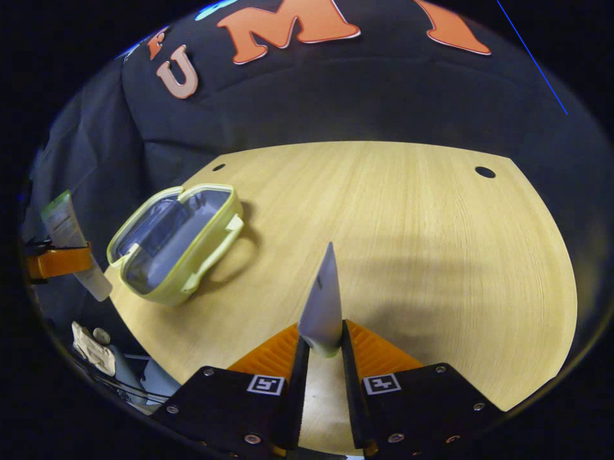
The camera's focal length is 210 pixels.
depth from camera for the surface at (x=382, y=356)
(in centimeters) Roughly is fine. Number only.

8

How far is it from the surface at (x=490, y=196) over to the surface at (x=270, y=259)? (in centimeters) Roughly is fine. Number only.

44

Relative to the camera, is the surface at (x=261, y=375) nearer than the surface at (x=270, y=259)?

Yes.

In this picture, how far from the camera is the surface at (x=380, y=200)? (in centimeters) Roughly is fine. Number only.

35

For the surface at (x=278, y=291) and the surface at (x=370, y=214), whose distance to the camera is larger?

surface at (x=370, y=214)

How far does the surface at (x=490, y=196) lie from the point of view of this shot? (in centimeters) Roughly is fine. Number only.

28

